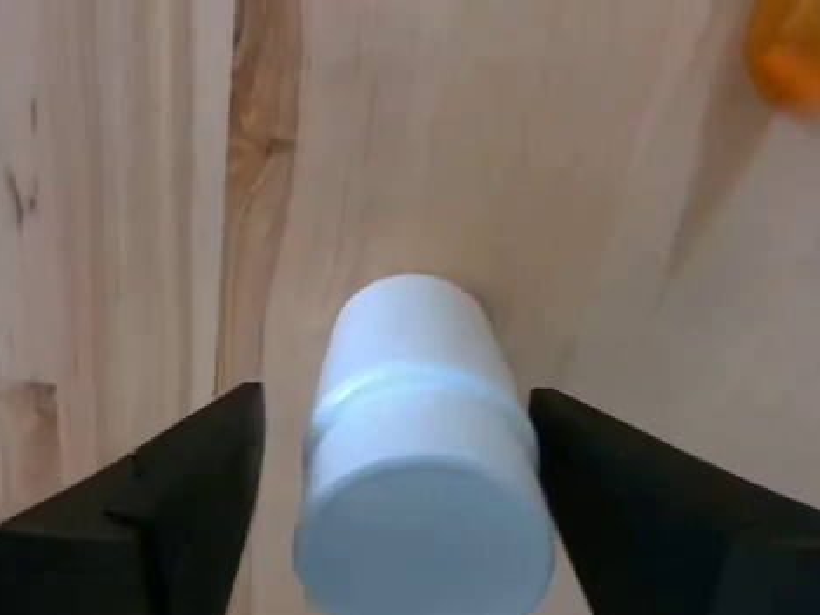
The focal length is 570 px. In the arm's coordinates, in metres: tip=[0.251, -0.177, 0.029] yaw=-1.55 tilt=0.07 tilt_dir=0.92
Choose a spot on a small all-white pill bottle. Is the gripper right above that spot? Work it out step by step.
Small all-white pill bottle: pixel (425, 547)
Where the gripper would land: (406, 417)
Error right in the picture ≈ 0.001 m
Error up in the picture ≈ 0.001 m
Picture right, in the arm's axes = (cos(yaw), sin(yaw)) = (cos(-1.55), sin(-1.55)) = (0.021, -1.000)
Picture up, in the arm's axes = (-sin(yaw), cos(yaw)) = (1.000, 0.021)
Move = error right × picture right + error up × picture up = 0.001 × (0.021, -1.000) + 0.001 × (1.000, 0.021) = (0.001, -0.001) m
Goal = tip + move = (0.251, -0.177) + (0.001, -0.001) = (0.252, -0.178) m
Length of the move = √(0.001² + (-0.001)²) = 0.001 m
Lined up (within 0.02 m)? 0.001 < 0.02, so yes
